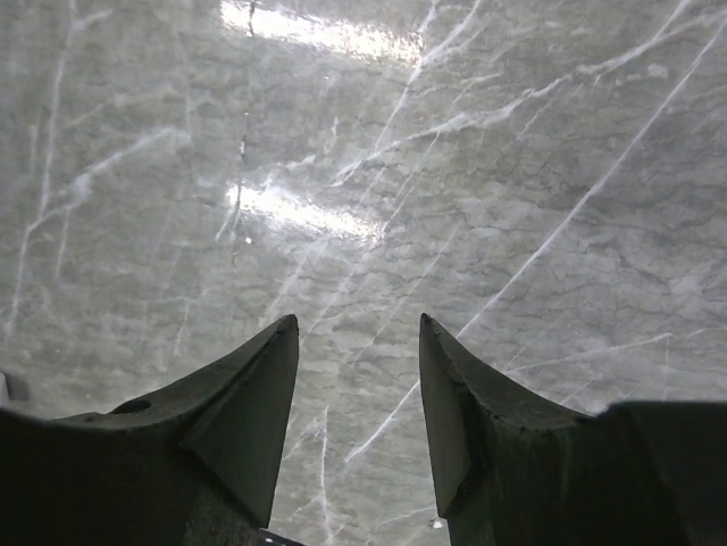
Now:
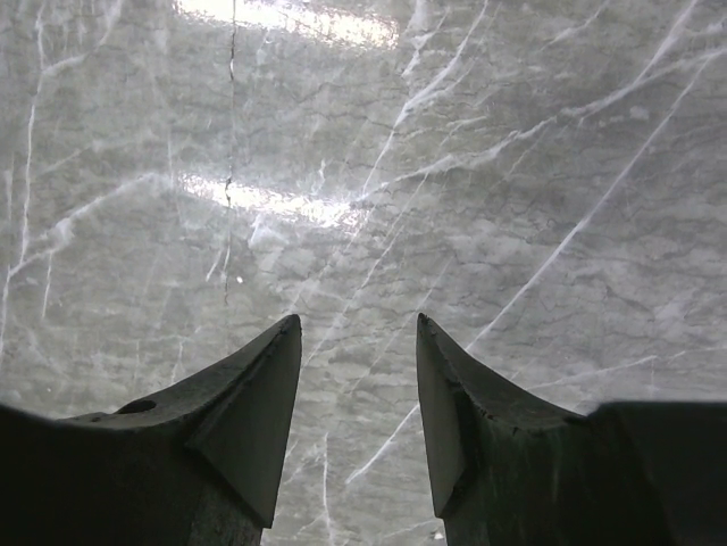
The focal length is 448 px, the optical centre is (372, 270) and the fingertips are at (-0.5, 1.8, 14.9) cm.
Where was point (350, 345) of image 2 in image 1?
[355, 312]
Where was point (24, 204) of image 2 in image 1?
[46, 158]
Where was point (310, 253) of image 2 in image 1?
[320, 213]
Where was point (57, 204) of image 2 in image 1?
[78, 159]
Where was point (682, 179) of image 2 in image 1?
[701, 141]
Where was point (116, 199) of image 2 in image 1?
[134, 155]
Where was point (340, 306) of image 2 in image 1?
[346, 270]
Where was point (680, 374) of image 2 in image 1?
[697, 355]
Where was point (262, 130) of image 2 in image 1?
[278, 86]
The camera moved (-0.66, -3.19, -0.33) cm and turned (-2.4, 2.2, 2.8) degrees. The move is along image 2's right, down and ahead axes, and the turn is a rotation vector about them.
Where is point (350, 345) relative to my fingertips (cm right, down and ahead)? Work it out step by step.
Same point in image 1: (355, 312)
Lens distortion: small
With the camera's turn undone = (355, 312) rotated by (2.4, -2.2, -2.8) degrees = (339, 294)
Disparity in y = 294 − 345 = -51 px
Pixels from centre = 294 − 270 = 24 px
Depth = (focal length × move down − pixels from centre × move ahead) / disparity = (448 × (-3.19) − 24 × (-0.33)) / (-51) = (-1429.12 − (-7.92)) / (-51) = -1421.2 / (-51) = 27.9 cm
Right of the camera = (x − centre x) × depth / focal length = (350 − 372) × 27.9 / 448 = -1.4 cm
Down from the camera = (y − centre y) × depth / focal length = (345 − 270) × 27.9 / 448 = 4.7 cm
Offset = (right, down, depth) − fingertips = (-1.4, 4.7, 27.9) − (-0.5, 1.8, 14.9) = (-0.9, 2.9, 13.0) cm
Would the fingertips close on that exact spot? no
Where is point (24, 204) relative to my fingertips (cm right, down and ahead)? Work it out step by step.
Same point in image 1: (46, 158)
Lens distortion: small
With the camera's turn undone = (46, 158) rotated by (2.4, -2.2, -2.8) degrees = (9, 151)
Disparity in y = 151 − 204 = -53 px
Pixels from centre = 151 − 270 = -119 px
Depth = (focal length × move down − pixels from centre × move ahead) / disparity = (448 × (-3.19) − (-119) × (-0.33)) / (-53) = (-1429.12 − 39.27) / (-53) = -1468.39 / (-53) = 27.7 cm
Right of the camera ≈ -21.8 cm
Down from the camera ≈ -4.2 cm
Offset = (right, down, depth) − fingertips = (-21.8, -4.2, 27.7) − (-0.5, 1.8, 14.9) = (-21.3, -6.0, 12.8) cm
Would the fingertips close on that exact spot? no
